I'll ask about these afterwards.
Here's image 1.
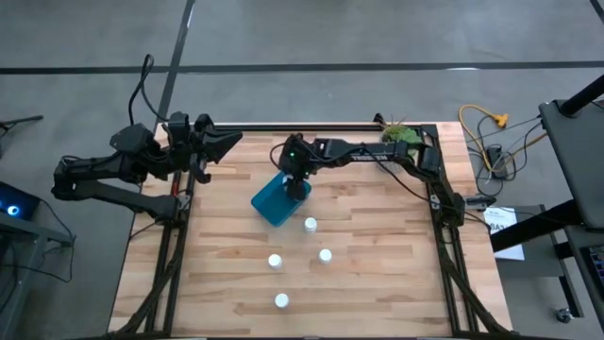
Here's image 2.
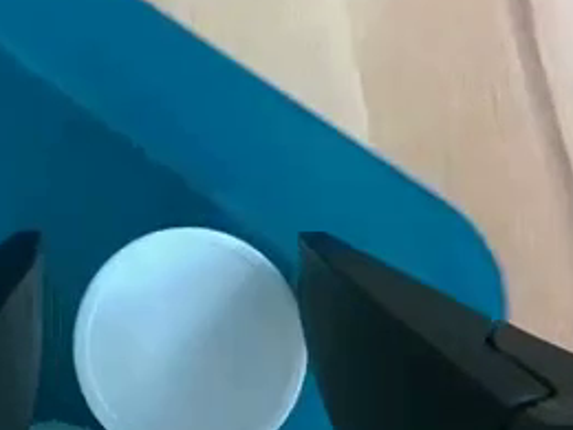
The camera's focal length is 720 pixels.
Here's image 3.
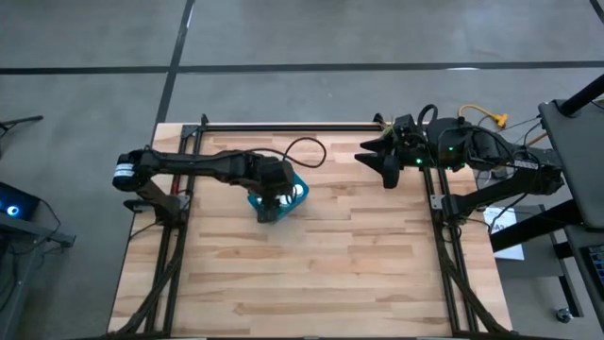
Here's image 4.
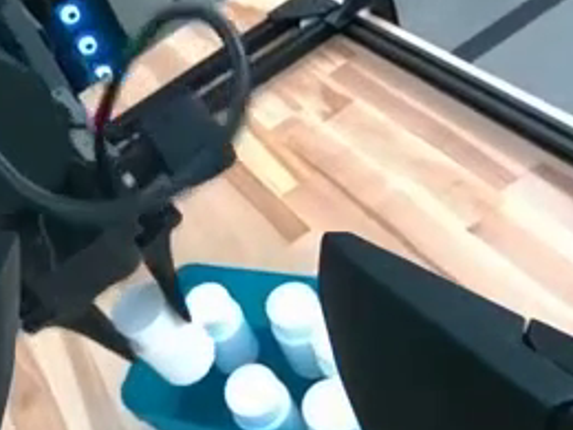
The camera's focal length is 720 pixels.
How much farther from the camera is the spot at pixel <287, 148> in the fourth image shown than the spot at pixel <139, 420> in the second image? 63.7 centimetres
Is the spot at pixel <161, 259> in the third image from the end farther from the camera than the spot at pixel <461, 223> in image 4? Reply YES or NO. NO
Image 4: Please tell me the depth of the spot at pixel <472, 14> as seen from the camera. Approx. 215.6 centimetres
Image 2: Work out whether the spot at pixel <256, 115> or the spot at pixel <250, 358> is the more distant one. The spot at pixel <256, 115>
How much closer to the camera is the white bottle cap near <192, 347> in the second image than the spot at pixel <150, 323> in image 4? 31.7 centimetres
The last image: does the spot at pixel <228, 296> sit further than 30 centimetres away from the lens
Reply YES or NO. YES
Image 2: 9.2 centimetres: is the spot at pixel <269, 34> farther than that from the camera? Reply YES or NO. YES
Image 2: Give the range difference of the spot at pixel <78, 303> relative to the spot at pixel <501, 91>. Approx. -3.1 centimetres
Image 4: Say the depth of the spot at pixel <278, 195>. Approx. 68.8 centimetres
